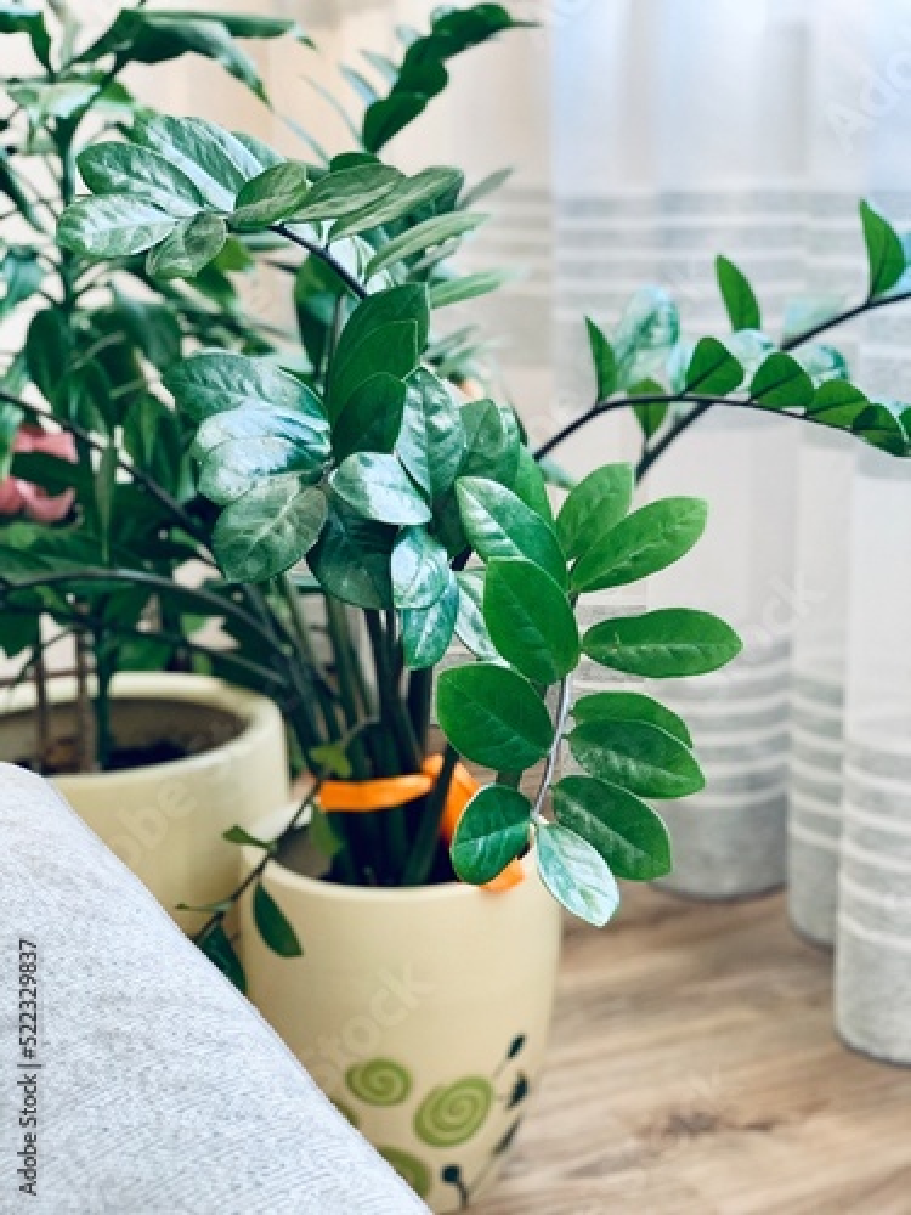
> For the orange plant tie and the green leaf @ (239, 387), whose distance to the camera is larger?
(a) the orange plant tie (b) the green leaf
(a) the orange plant tie
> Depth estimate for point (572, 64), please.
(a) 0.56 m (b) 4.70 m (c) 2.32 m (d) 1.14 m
(c) 2.32 m
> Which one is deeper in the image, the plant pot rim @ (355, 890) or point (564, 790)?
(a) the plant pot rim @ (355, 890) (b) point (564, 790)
(a) the plant pot rim @ (355, 890)
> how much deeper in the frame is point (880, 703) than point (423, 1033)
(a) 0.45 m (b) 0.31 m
(b) 0.31 m
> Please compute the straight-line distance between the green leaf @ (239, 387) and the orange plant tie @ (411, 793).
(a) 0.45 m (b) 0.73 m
(a) 0.45 m
